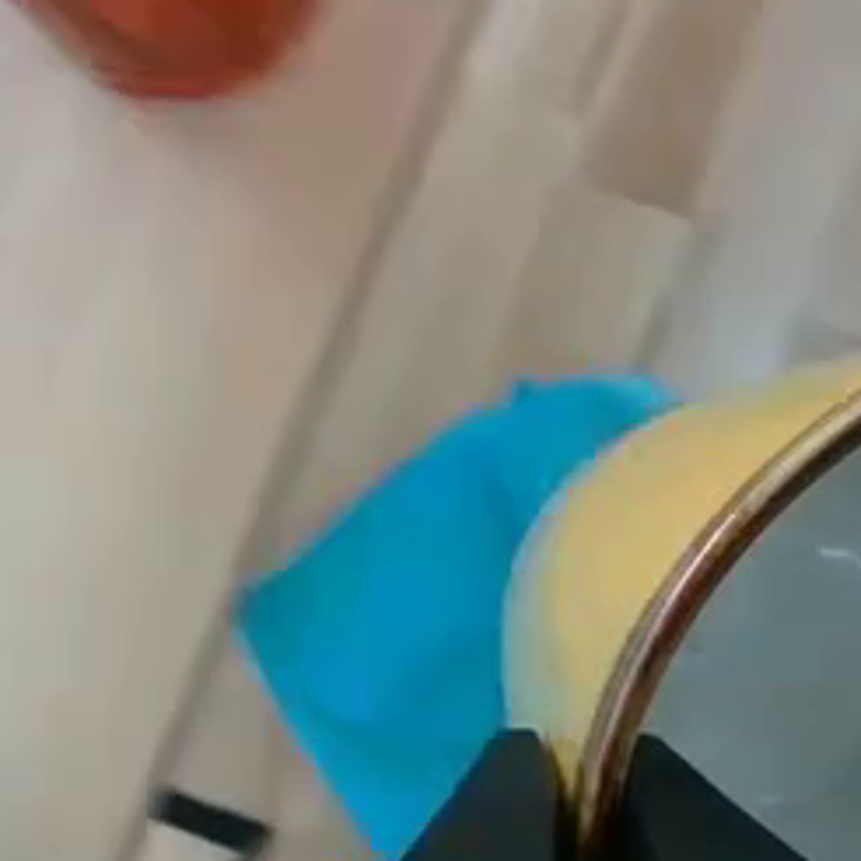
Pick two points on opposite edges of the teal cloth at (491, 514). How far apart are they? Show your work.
Physical span ≈ 14.6 cm
Opposite edges: (304, 748), (599, 379)
Apparent span = √((599 - 304)² + (748 - 379)²) = 472 px
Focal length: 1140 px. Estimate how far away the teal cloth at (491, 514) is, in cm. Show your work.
Distance = focal length · physical span / apparent span = 1140 · 14.6 / 472 = 35.3 cm
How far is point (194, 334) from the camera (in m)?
0.22
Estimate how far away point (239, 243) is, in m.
0.22
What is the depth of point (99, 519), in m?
0.22
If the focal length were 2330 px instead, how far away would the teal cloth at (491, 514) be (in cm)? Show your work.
Distance = focal length · physical span / apparent span = 2330 · 14.6 / 472 = 72.1 cm
